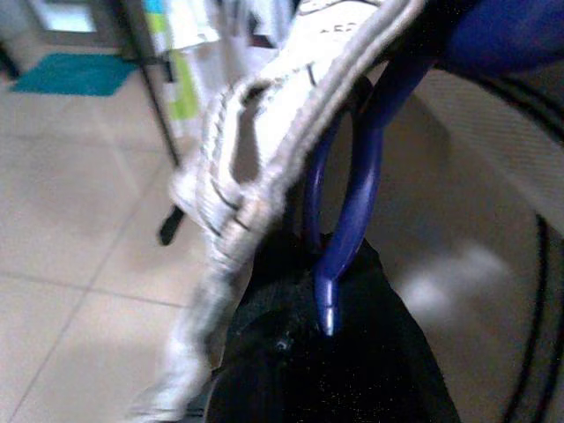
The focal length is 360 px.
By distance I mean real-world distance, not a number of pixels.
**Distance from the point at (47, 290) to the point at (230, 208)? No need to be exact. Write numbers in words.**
one hundred one centimetres

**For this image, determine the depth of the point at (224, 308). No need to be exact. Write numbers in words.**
eight centimetres

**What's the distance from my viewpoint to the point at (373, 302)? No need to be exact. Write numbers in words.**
six centimetres

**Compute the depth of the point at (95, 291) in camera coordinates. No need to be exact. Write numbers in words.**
eighty-eight centimetres

